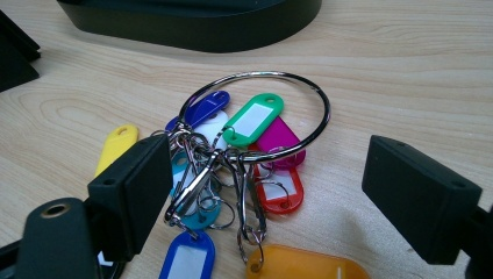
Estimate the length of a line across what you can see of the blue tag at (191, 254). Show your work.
True size ≈ 2.1 cm
Opposite edges: (168, 254), (214, 254)
Apparent size = 214 − 168 = 46 px
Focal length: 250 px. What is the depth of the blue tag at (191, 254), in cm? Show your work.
Distance = focal length × true size / apparent size = 250 × 2.1 / 46 = 11.4 cm
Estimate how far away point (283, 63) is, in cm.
18.4
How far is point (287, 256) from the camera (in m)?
0.101
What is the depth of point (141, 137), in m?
0.160
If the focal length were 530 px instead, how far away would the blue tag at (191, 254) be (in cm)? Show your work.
Distance = focal length × true size / apparent size = 530 × 2.1 / 46 = 24.2 cm
